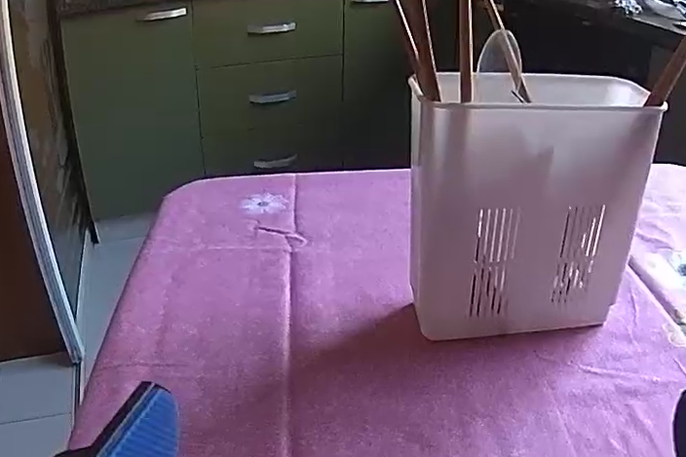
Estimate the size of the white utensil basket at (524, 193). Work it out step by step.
Physical span ≈ 16.2 cm
Edges: (536, 74), (538, 329)
Span in pixels = √((538 - 536)² + (329 - 74)²) = 255 px
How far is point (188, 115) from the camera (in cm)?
171.3
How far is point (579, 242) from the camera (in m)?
0.35
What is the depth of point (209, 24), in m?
1.61
